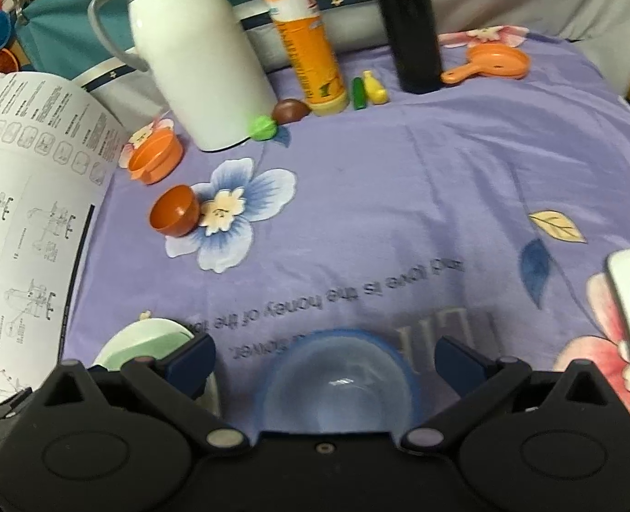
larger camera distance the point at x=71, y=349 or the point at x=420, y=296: the point at x=71, y=349
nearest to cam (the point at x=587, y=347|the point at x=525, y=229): the point at x=587, y=347
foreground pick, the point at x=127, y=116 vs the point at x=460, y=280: the point at x=460, y=280
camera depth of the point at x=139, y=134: 57.2 cm
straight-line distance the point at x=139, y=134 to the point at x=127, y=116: 6.8 cm
